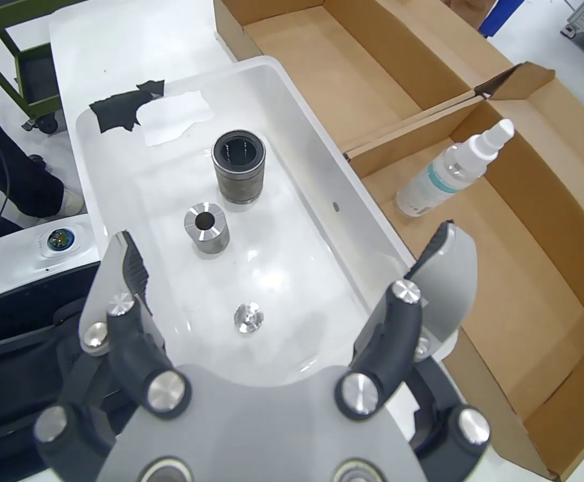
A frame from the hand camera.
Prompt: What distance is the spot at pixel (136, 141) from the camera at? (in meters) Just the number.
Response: 0.246

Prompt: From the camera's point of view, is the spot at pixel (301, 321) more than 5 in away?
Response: Yes.

